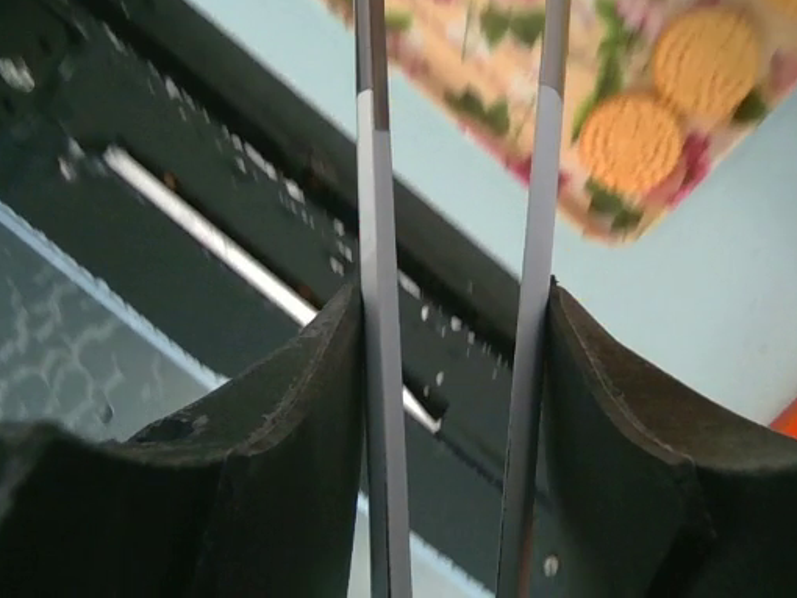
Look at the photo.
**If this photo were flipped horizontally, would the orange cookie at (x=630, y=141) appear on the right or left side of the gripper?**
left

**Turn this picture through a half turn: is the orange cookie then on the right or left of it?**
left

